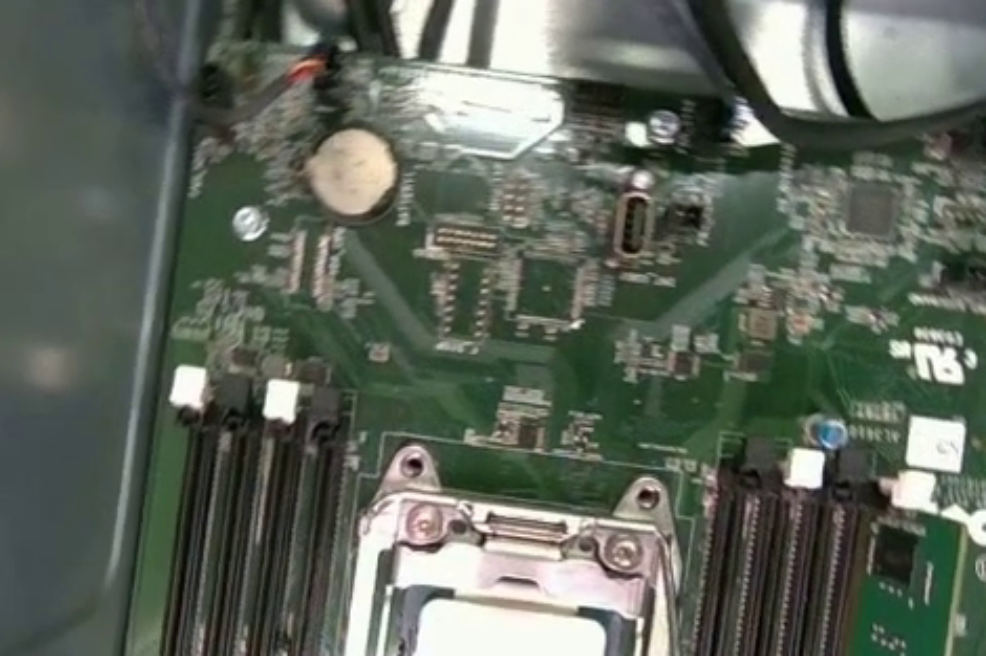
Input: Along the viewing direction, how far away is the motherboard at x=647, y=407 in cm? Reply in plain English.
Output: Roughly 19.7 centimetres.
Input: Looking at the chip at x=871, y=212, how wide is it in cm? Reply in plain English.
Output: 1.2 centimetres, roughly.
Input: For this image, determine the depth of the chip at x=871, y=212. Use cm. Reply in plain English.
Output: The depth is 19.7 centimetres.
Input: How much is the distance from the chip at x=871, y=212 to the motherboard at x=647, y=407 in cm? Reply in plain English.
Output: Estimated: 7.1 centimetres.
